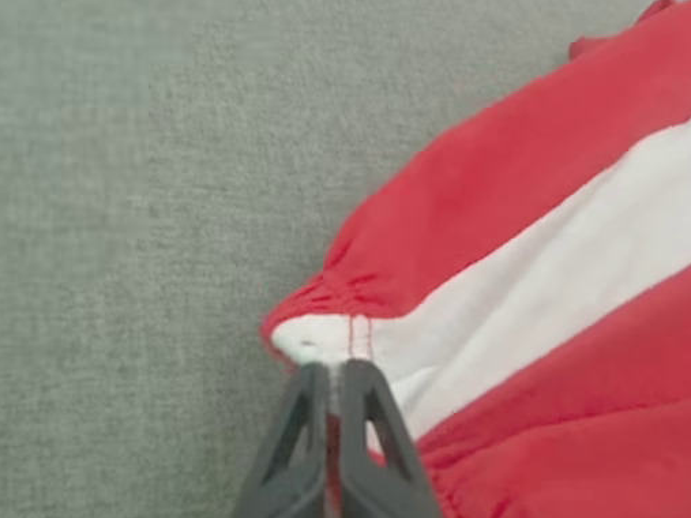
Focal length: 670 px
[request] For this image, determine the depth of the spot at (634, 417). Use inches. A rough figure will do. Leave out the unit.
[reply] 5
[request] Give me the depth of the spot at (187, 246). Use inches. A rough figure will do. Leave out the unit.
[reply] 6
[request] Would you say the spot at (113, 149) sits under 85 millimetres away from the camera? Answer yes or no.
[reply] no
